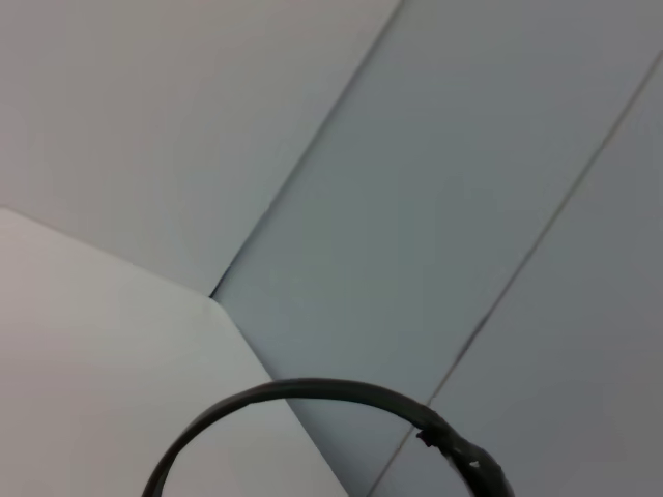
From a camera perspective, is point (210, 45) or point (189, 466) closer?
point (189, 466)

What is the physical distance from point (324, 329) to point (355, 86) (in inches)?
13.03

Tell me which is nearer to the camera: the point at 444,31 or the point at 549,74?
the point at 549,74

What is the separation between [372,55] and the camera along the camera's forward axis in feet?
2.714

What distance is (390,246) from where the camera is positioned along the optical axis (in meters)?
0.687

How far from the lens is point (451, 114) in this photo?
2.272ft

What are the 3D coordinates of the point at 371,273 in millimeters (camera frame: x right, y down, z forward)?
(36, 27, 692)

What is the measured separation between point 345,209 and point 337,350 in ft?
0.577

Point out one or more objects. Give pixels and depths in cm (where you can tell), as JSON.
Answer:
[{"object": "handle", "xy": [311, 388]}, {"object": "wall", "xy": [465, 154], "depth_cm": 65.8}]

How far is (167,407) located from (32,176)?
352mm

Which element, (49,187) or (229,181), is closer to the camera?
(49,187)

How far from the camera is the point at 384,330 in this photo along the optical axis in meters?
0.650

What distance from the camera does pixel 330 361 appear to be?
687 mm

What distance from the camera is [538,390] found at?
20.10 inches

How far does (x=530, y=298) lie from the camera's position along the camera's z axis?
1.789 ft

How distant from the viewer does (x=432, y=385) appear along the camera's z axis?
584 mm

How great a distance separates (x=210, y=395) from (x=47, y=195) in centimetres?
32.3

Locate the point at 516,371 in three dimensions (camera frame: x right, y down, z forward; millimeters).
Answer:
(149, 102, 530)
